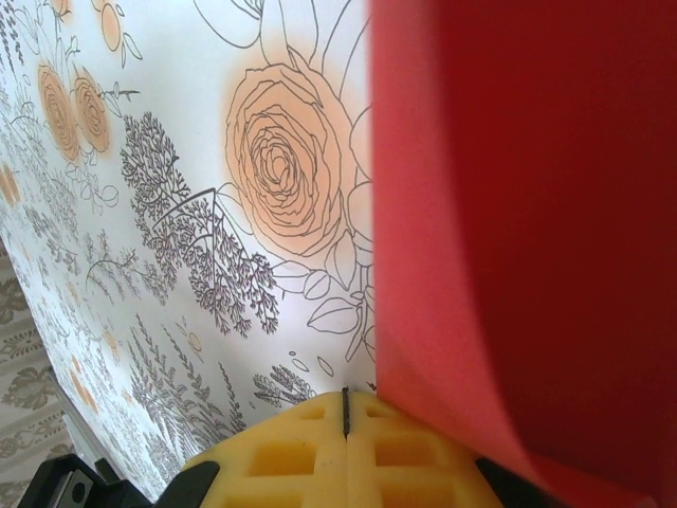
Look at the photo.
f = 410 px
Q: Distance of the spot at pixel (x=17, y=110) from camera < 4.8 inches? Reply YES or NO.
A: NO
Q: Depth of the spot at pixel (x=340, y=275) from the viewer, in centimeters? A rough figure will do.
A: The camera is 8 centimeters from the spot at pixel (x=340, y=275).
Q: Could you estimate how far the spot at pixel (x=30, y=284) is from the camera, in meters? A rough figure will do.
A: About 0.41 meters from the camera.
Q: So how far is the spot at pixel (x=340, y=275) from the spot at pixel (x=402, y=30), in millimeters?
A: Roughly 45 millimeters.
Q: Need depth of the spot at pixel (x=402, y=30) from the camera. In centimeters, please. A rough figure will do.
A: Its depth is about 6 centimeters.
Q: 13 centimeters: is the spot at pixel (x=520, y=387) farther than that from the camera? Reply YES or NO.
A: NO
